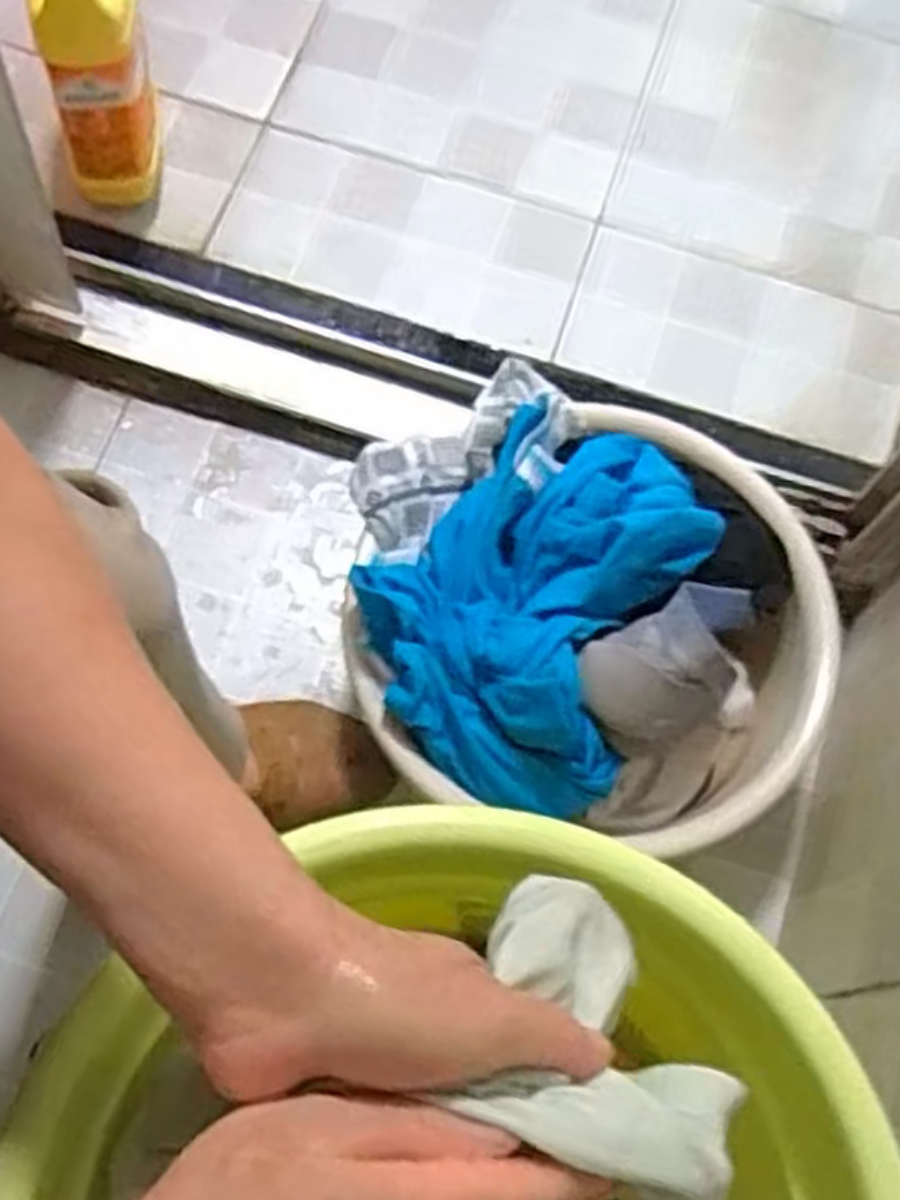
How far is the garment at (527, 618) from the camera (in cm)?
70.7
